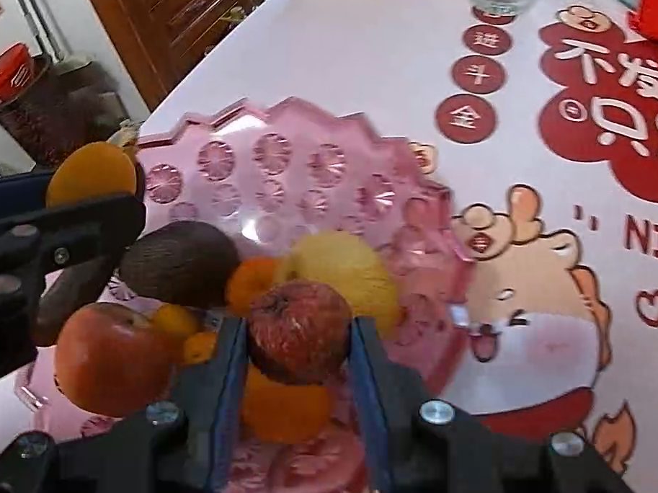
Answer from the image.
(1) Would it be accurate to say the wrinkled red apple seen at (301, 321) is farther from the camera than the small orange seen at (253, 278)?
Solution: no
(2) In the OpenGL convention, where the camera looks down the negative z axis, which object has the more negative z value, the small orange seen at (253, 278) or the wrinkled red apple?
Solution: the small orange
